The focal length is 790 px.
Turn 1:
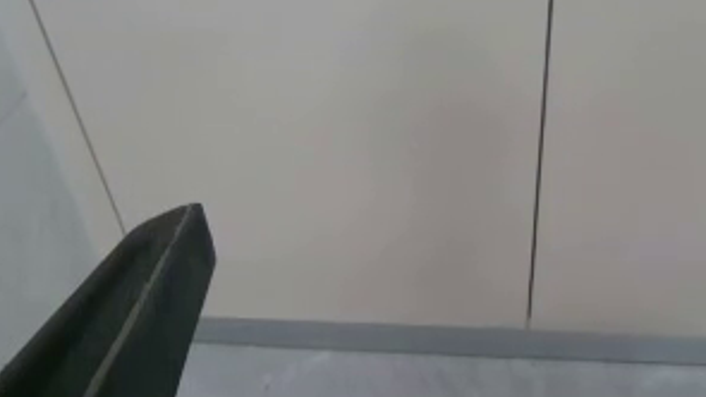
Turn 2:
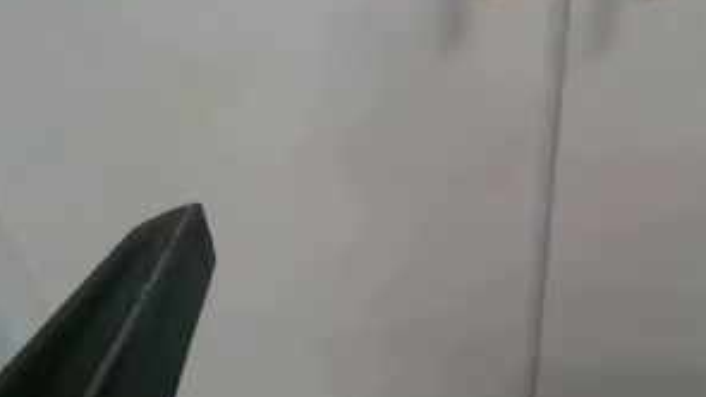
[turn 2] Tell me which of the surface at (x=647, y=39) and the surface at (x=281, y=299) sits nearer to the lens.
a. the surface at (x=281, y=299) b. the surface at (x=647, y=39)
b
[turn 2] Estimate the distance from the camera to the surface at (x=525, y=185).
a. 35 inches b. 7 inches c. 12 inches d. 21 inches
d
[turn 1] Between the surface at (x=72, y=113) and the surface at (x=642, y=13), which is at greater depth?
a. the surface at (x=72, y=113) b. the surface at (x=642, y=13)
a
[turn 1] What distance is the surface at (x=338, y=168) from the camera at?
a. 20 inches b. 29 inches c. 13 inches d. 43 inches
b
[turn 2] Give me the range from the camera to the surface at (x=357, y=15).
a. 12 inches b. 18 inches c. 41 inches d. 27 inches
b
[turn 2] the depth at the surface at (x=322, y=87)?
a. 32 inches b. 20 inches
b
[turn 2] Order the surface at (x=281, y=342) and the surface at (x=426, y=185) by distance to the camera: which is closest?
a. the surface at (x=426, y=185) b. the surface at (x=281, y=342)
a
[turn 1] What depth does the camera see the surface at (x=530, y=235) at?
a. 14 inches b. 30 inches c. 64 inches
b
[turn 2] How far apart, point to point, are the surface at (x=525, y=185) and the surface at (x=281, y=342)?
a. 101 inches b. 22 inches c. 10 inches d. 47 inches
c
